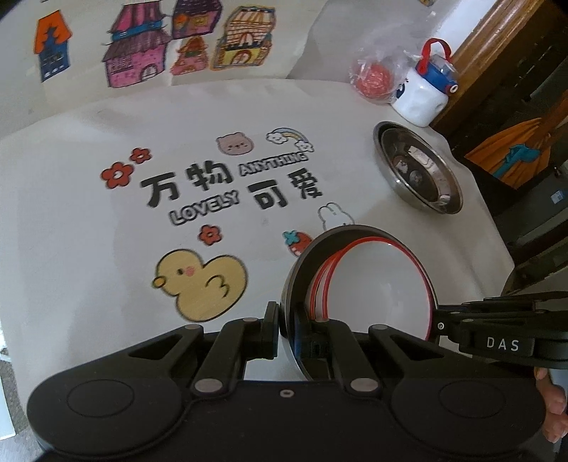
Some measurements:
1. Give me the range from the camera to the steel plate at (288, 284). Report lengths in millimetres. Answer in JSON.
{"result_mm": 146}
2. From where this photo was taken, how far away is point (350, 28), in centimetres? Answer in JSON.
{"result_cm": 31.8}
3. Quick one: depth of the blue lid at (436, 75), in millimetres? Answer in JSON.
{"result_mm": 363}
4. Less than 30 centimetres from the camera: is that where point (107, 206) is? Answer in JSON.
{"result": true}
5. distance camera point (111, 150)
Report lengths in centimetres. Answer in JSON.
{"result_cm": 20.6}
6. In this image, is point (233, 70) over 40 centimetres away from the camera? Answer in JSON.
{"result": false}
